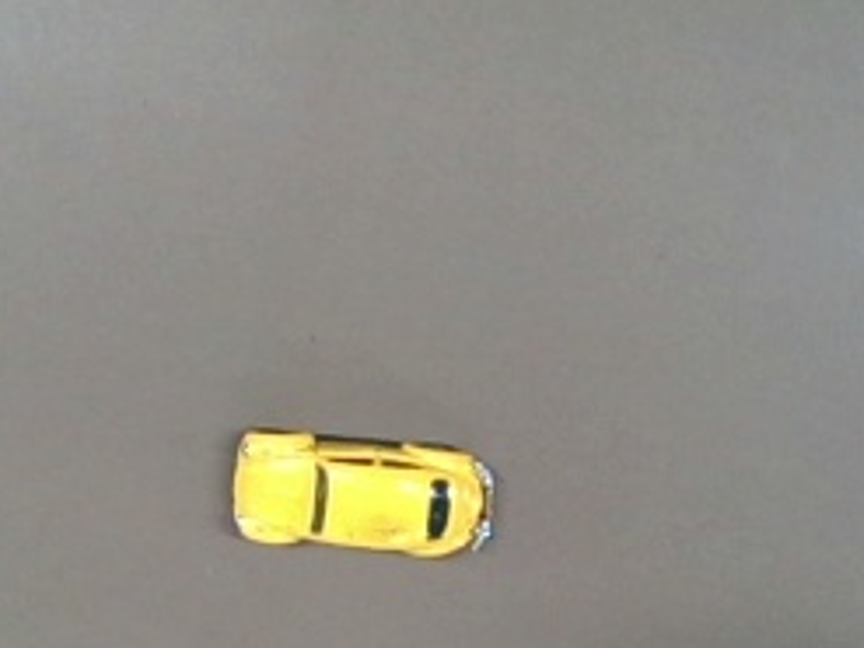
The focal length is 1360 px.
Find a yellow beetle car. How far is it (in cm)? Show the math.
Pixel: (400, 499)
Edge pixels: (237, 484), (492, 504)
Size in the image = √((492 − 237)² + (504 − 484)²) = 256 px
Actual size ≈ 10.8 cm
Depth = focal length × actual size ÷ size in the image = 1360 × 10.8 ÷ 256 = 57.4 cm
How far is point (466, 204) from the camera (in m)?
0.581
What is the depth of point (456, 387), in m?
0.591
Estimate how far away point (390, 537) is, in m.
0.563
